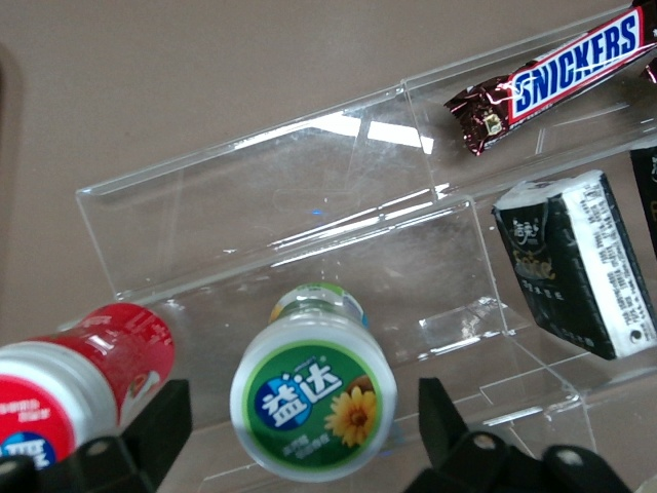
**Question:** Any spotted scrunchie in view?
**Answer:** no

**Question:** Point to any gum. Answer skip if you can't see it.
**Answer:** (313, 408)

